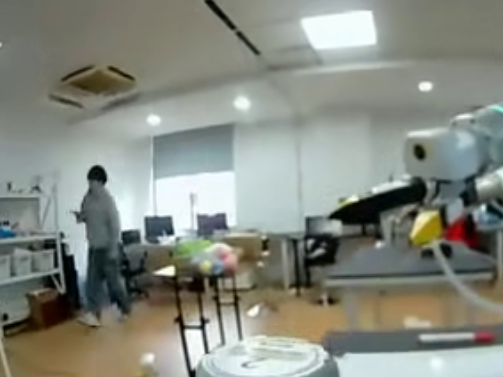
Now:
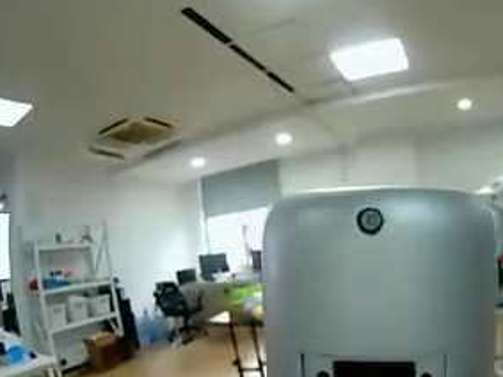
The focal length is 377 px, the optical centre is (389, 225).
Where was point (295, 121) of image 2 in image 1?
[256, 86]
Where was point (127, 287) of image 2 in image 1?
[72, 242]
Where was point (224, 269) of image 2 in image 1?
[169, 232]
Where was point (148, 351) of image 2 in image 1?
[88, 310]
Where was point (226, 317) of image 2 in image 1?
[172, 271]
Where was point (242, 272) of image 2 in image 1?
[186, 237]
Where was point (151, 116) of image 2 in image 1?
[115, 66]
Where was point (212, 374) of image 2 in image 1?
[150, 333]
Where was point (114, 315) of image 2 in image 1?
[57, 271]
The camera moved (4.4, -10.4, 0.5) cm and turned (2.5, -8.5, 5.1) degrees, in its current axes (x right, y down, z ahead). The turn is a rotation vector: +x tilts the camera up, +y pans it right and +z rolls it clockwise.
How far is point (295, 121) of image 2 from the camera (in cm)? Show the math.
In image 1: (256, 86)
Lens distortion: too large to triangulate
Depth ≈ 418.9 cm
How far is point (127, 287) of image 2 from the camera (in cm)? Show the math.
In image 1: (72, 242)
Lens distortion: too large to triangulate
Depth ≈ 409.5 cm
